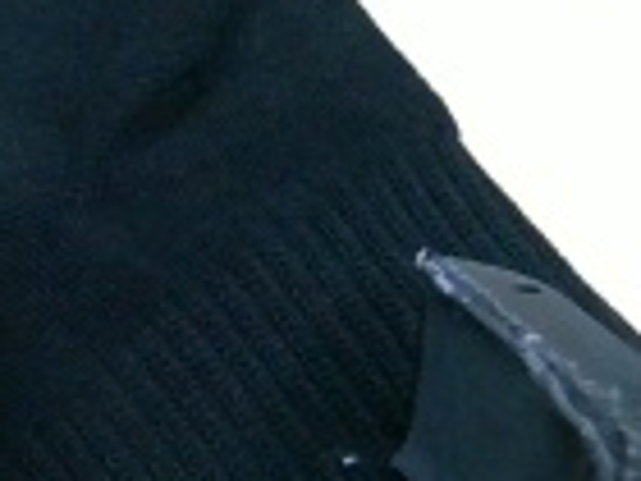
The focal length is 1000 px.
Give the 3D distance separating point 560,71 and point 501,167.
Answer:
20 millimetres
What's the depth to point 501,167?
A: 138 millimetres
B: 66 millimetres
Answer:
A
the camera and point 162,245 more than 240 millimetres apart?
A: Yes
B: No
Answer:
B
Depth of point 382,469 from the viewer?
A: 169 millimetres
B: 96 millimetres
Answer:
B
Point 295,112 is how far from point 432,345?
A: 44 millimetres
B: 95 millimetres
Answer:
A
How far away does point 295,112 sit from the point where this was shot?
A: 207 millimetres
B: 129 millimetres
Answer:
B
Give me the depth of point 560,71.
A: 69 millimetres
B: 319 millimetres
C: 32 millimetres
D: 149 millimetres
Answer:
D
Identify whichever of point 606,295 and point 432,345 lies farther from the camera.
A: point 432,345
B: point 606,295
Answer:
B
